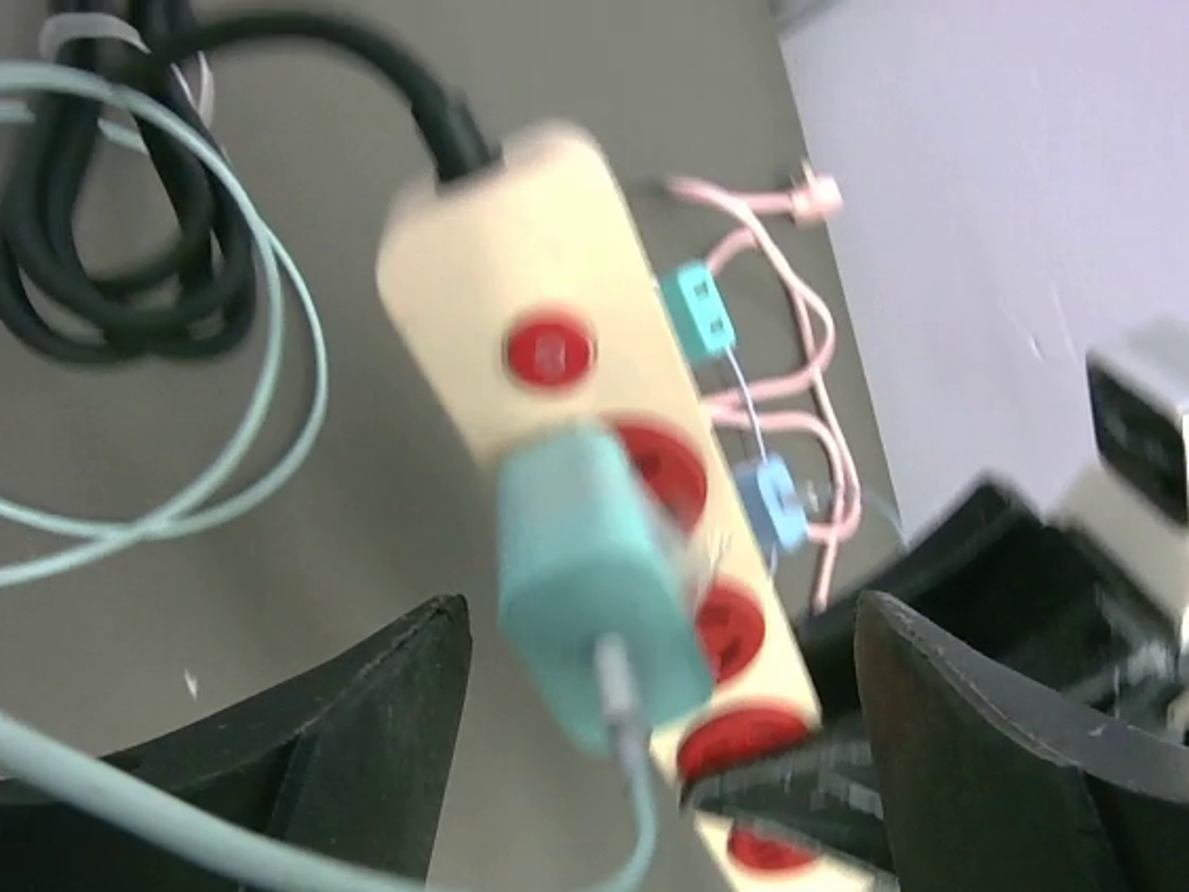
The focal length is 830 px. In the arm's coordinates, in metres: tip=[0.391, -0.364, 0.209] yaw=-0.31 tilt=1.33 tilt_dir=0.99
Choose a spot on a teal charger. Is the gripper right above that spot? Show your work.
Teal charger: at (589, 570)
Going straight down, the gripper lands at: (659, 613)
Error right in the picture ≈ -0.025 m
Error up in the picture ≈ 0.002 m
Picture right, in the arm's axes = (cos(yaw), sin(yaw)) = (cos(-0.31), sin(-0.31)) = (0.952, -0.305)
Picture up, in the arm's axes = (-sin(yaw), cos(yaw)) = (0.305, 0.952)
Move = error right × picture right + error up × picture up = -0.025 × (0.952, -0.305) + 0.002 × (0.305, 0.952) = (-0.023, 0.010) m
New position = tip + move = (0.391, -0.364) + (-0.023, 0.010) = (0.368, -0.354) m
Length of the move = √((-0.023)² + 0.010²) = 0.025 m
Lined up (within 0.02 m)? 0.025 ≥ 0.02, so no
